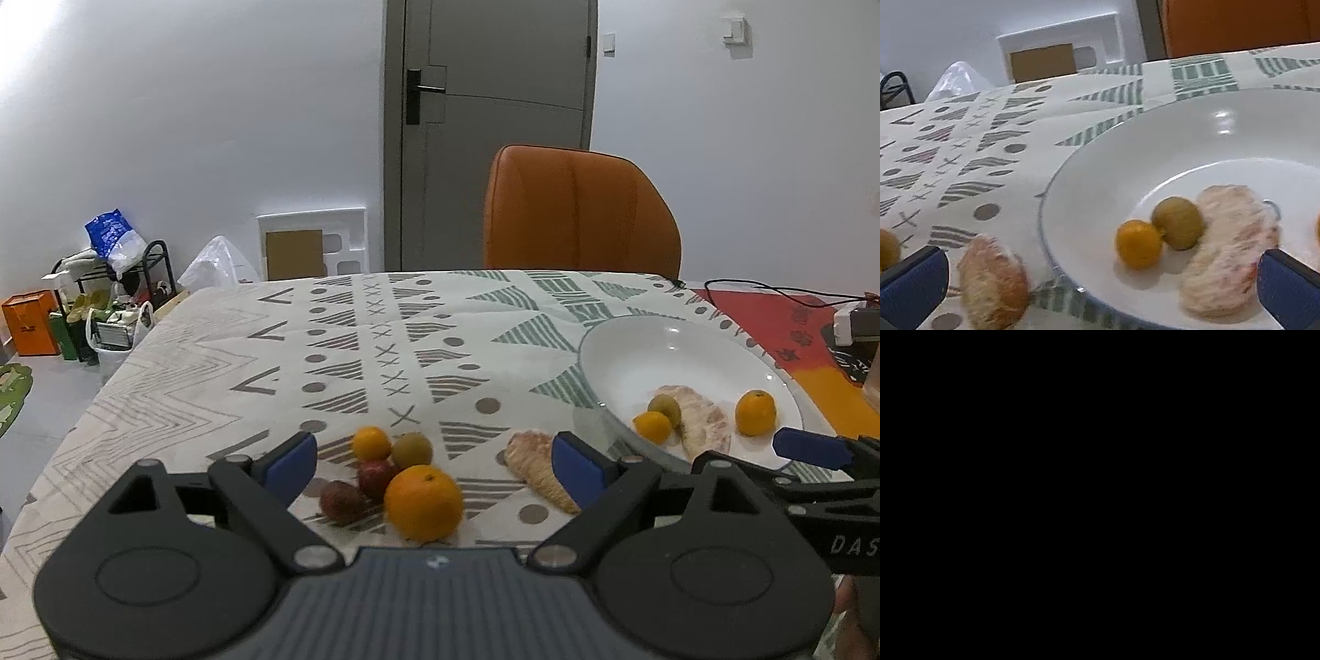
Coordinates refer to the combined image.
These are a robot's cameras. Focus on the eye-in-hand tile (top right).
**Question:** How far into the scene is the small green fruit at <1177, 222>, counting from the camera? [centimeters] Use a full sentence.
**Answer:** The small green fruit at <1177, 222> is at a depth of 23.2 centimetres.

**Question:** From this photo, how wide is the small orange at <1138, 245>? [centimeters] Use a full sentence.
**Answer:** Edge to edge, the small orange at <1138, 245> spans 2.3 centimetres.

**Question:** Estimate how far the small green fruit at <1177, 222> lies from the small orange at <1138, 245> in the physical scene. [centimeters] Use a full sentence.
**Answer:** The distance from the small orange at <1138, 245> to the small green fruit at <1177, 222> is 2.2 centimetres.

